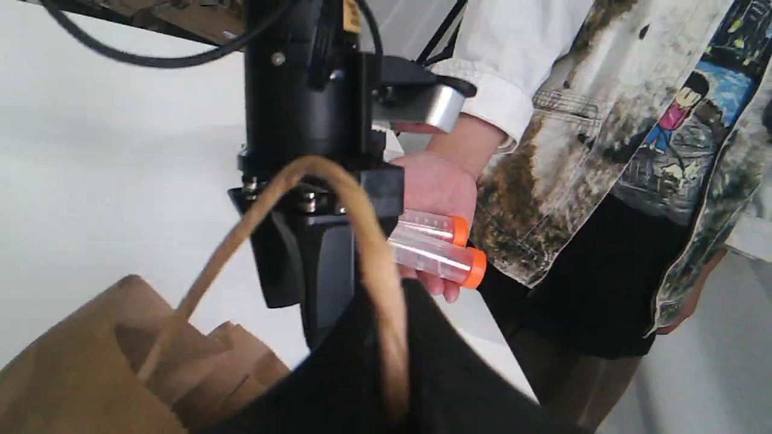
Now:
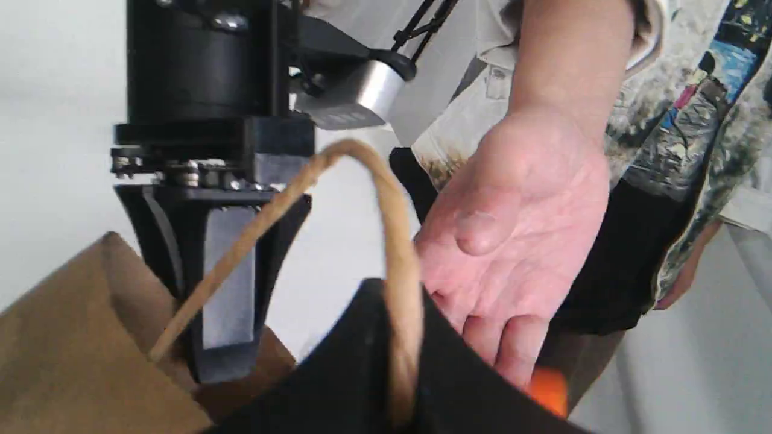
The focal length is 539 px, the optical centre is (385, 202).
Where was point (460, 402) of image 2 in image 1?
on the gripper
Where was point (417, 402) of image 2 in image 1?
on the gripper
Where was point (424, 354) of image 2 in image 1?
on the gripper
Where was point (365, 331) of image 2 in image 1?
on the gripper
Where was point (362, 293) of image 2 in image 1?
on the gripper
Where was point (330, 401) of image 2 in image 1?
on the gripper
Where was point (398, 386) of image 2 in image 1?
on the gripper
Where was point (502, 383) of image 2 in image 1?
on the gripper
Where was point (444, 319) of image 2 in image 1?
on the gripper
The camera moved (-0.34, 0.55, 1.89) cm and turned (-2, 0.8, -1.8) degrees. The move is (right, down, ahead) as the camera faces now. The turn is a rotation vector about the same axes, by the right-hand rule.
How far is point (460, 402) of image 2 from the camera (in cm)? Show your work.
Match in image 1: it moves with the camera, so can't triangulate
Depth by eye ≈ 6.8 cm
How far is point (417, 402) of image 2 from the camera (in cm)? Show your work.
Match in image 1: it moves with the camera, so can't triangulate
Depth by eye ≈ 7.2 cm
